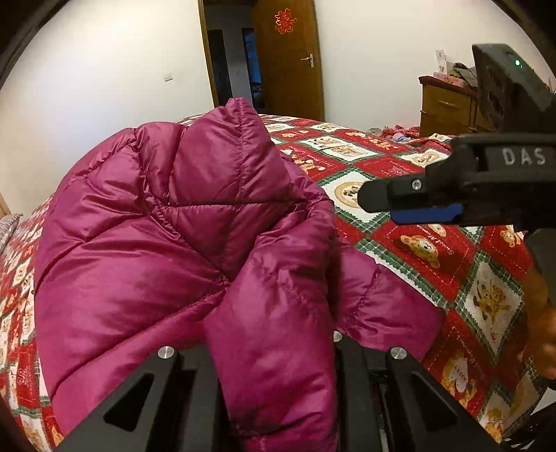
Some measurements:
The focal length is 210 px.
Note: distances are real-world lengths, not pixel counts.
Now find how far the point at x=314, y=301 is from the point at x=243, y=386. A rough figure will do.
4 cm

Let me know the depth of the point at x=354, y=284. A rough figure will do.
11 cm

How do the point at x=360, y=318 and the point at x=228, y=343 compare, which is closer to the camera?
The point at x=228, y=343

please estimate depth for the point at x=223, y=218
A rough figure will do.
10 cm

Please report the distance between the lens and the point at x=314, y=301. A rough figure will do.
8 cm

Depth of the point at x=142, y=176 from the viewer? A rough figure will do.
11 cm

